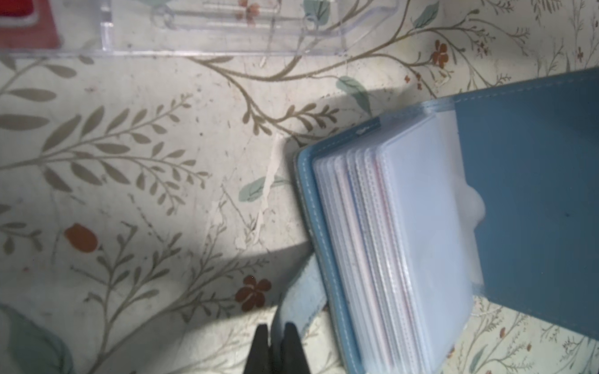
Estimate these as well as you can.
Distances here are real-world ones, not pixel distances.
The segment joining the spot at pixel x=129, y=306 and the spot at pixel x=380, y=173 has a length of 3.7 inches.
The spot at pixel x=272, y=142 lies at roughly 4.8 inches from the camera.
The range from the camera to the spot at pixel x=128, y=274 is 3.7 inches.
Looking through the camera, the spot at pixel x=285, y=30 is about 4.8 inches away.
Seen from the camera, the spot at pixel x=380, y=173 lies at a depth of 4.4 inches.
